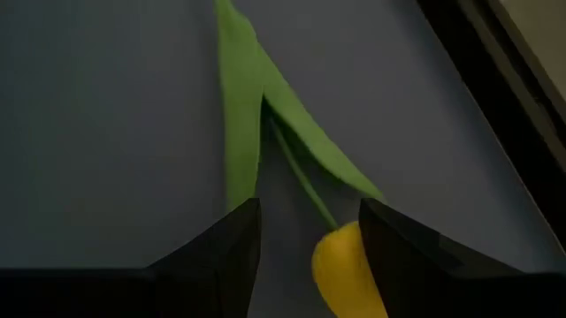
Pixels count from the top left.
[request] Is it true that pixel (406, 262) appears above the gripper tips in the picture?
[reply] No
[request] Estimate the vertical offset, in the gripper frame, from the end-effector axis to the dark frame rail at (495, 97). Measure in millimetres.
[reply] 36 mm up
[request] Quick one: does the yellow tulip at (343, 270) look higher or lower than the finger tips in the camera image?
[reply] Lower
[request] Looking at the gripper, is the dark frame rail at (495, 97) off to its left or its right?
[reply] Right
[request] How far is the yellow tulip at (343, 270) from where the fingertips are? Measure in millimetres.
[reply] 25 mm
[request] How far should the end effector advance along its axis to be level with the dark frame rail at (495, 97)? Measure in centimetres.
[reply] 4.0 cm
